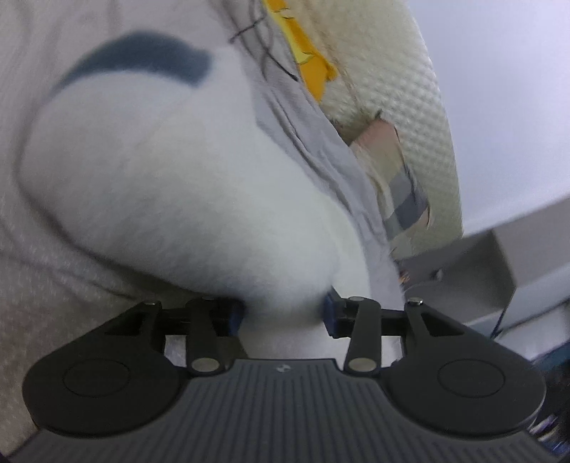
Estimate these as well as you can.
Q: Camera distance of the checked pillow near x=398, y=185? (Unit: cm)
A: 109.9 cm, roughly.
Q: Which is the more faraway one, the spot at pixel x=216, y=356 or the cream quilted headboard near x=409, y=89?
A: The cream quilted headboard near x=409, y=89 lies farther out.
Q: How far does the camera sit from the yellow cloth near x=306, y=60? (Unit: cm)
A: Close to 66.3 cm.
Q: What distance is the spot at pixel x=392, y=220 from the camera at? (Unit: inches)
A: The camera is 47.2 in from the spot at pixel x=392, y=220.
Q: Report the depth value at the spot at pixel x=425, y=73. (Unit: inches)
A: Close to 34.0 in.
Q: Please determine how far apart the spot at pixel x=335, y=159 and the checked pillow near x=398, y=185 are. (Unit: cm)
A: My estimate is 55.1 cm.
